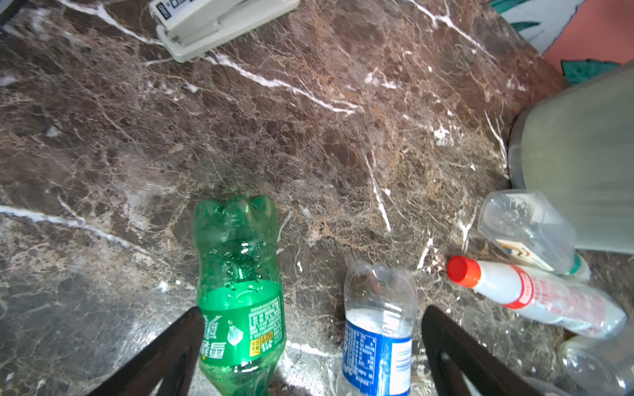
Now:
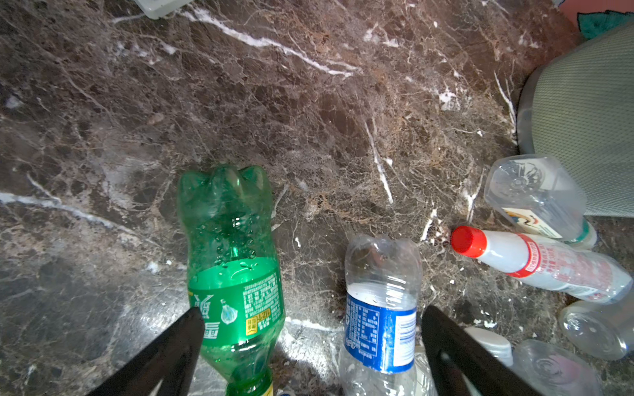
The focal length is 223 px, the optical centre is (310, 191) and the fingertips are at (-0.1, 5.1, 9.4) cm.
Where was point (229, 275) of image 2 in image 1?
[235, 297]
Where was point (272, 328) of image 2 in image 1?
[273, 351]
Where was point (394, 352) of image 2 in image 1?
[390, 380]
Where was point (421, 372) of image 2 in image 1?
out of view
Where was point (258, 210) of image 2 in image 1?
[266, 236]
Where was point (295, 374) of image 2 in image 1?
out of view
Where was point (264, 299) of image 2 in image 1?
[267, 321]
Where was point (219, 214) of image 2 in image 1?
[230, 239]
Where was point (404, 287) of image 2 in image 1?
[400, 315]
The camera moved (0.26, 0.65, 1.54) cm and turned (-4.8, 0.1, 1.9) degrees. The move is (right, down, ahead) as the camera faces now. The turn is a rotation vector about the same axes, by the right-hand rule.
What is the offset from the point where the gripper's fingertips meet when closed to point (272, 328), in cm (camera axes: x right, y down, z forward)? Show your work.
Match in image 1: (273, 351)
Lens distortion: small
Without the rotation = (273, 351) rotated by (4.8, -0.1, -1.9) degrees = (279, 325)
Disparity in x = 279 - 272 = 7 px, too small to triangulate
Estimated depth ≈ 14.3 cm
Right of the camera ≈ -2.4 cm
Down from the camera ≈ 8.3 cm
Offset = (right, down, depth) - fingertips = (-2.4, 8.3, 14.3) - (-0.1, 5.1, 9.4) = (-2.3, 3.2, 4.9) cm
Between the fingers? no
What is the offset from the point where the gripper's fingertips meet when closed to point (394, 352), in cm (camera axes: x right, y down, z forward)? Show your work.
Match in image 1: (390, 380)
Lens distortion: small
Without the rotation = (390, 380) rotated by (4.8, -0.1, -1.9) degrees = (390, 347)
Disparity in y = 347 - 352 = -5 px, too small to triangulate
Estimated depth ≈ 16.3 cm
Right of the camera ≈ 6.1 cm
Down from the camera ≈ 11.1 cm
Offset = (right, down, depth) - fingertips = (6.1, 11.1, 16.3) - (-0.1, 5.1, 9.4) = (6.2, 6.0, 6.9) cm
Between the fingers? no
